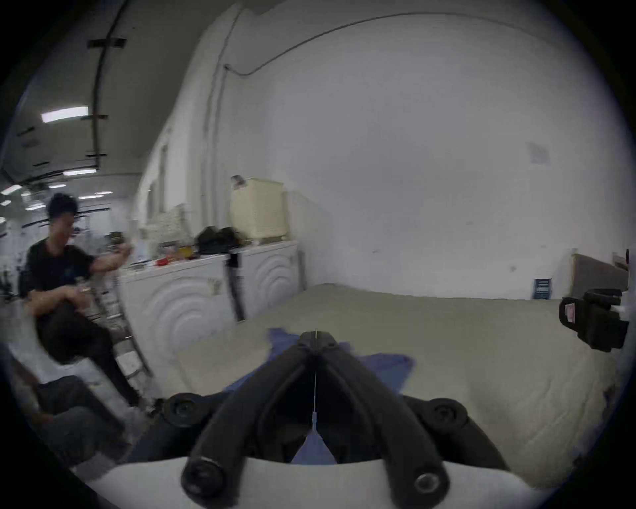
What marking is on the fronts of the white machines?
They have circular, ring-like shapes on their fronts.
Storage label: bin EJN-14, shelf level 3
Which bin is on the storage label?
The storage label gives bin EJN-14.
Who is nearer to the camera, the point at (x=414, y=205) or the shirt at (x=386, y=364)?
The shirt at (x=386, y=364).
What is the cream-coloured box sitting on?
A white washing machine-like appliance
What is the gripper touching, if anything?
Apparently a blue cloth
